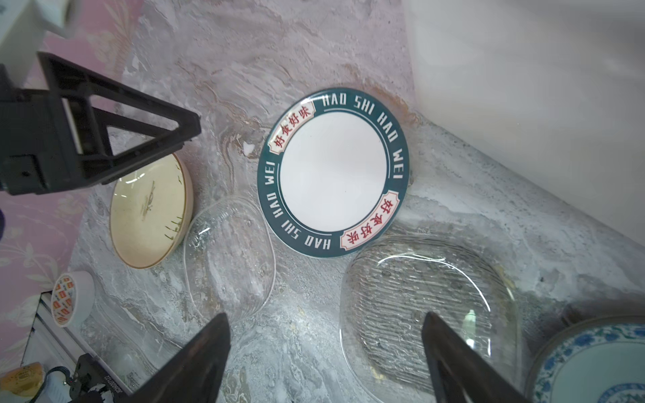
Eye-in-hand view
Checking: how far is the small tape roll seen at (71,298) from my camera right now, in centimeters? 40.3 centimeters
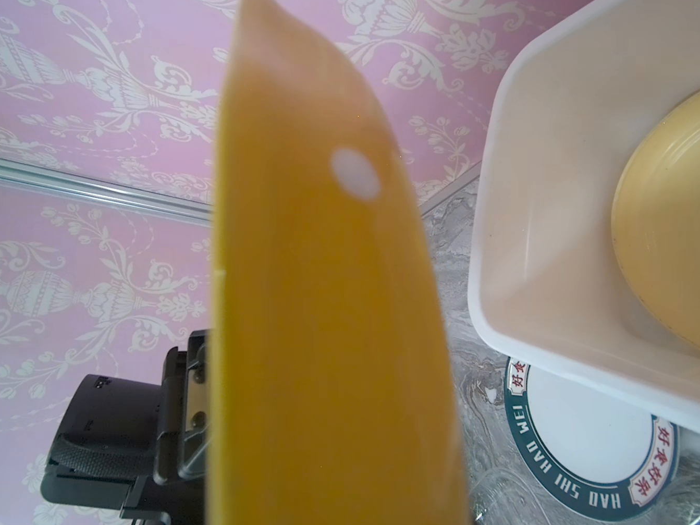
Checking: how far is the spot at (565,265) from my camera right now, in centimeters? 31.2 centimeters
